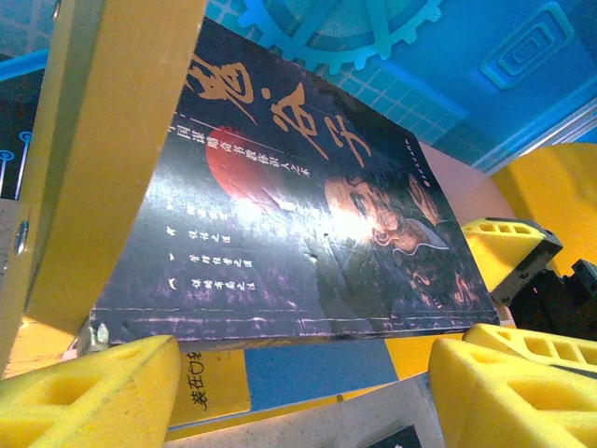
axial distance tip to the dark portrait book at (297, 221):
5.8cm.
